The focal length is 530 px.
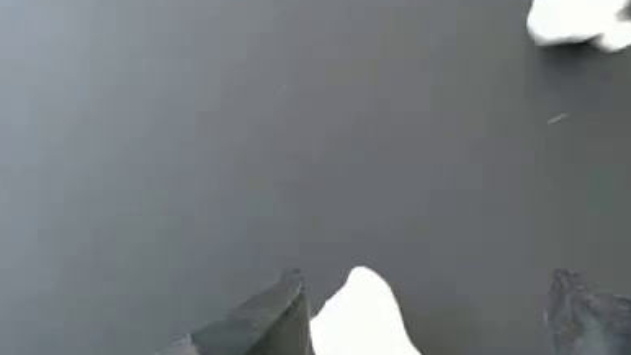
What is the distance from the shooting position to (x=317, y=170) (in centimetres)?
20.8

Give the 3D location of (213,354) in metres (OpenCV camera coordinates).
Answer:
(-0.013, 0.024, 0.072)

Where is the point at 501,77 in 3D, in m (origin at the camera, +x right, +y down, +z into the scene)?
(0.076, -0.041, 0.211)

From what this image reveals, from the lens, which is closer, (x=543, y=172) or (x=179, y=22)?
(x=543, y=172)

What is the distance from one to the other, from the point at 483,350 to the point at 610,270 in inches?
2.22

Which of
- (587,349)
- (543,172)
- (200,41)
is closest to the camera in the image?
(587,349)

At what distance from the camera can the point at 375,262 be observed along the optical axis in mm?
194

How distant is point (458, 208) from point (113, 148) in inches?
5.41

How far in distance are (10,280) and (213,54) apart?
11.5 cm

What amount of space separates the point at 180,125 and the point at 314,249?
0.07 meters

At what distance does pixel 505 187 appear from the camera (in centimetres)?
19.6

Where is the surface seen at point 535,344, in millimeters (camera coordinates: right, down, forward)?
(78, 59, 177)

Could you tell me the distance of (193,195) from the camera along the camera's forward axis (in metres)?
0.21

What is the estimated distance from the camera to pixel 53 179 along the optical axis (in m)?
0.22

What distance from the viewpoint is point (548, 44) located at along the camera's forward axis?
212 millimetres

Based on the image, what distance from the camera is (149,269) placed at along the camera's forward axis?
20.3 cm

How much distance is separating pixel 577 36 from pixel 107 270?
0.20m

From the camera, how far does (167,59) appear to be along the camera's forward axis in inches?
9.09

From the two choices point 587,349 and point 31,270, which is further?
point 31,270

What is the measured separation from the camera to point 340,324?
0.16 metres

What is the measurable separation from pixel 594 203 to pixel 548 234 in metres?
0.02

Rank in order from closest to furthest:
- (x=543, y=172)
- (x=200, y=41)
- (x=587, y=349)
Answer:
(x=587, y=349)
(x=543, y=172)
(x=200, y=41)
